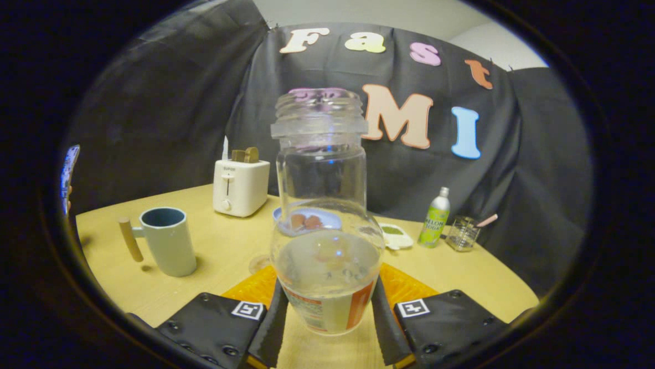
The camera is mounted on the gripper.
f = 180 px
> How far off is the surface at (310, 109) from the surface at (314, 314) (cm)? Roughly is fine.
13
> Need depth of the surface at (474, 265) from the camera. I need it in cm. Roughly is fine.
31
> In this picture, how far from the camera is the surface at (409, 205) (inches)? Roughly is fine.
30
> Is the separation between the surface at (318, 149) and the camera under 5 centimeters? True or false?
False
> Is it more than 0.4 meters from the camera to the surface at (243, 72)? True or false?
True
